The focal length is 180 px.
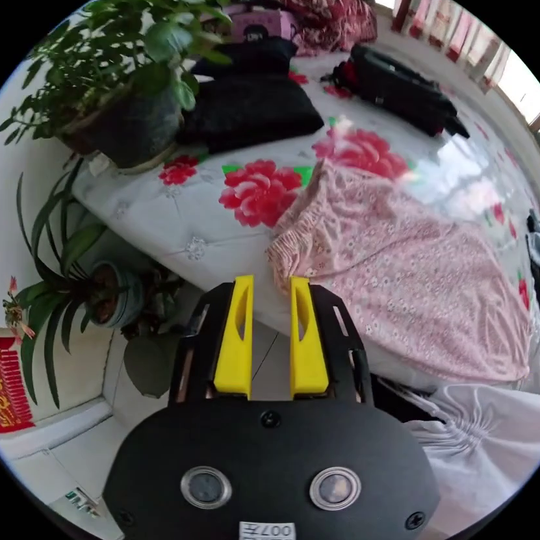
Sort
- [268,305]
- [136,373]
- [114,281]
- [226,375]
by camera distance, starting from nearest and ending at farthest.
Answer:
[226,375] → [268,305] → [114,281] → [136,373]

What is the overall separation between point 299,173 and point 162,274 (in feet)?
2.889

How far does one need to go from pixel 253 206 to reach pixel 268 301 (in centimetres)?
13.8

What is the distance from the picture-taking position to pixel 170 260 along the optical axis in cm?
26.2

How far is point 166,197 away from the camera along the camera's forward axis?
26.8 cm

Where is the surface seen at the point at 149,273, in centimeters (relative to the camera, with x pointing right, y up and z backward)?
(-62.3, -1.2, -82.2)

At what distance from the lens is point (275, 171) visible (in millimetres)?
276

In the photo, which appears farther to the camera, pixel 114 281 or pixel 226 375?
pixel 114 281

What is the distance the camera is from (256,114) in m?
0.252

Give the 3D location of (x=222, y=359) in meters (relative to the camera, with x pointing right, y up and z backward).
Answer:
(-0.020, -0.037, -0.068)

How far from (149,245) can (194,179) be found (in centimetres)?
13.5

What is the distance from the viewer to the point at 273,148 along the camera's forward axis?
28.6 cm

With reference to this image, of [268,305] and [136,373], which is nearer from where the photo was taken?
[268,305]

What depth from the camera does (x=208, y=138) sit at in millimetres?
254

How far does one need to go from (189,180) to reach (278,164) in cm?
15.3

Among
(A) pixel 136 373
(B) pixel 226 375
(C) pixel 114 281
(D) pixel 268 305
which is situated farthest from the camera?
(A) pixel 136 373

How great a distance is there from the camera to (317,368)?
0.213 feet

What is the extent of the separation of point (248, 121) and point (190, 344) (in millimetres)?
337

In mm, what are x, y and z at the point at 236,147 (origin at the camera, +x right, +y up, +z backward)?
(-60, 218, -282)

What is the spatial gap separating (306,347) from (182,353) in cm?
5.5

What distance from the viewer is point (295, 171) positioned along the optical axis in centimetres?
27.6

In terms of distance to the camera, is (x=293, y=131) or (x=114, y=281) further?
(x=114, y=281)

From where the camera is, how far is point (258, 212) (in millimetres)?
259
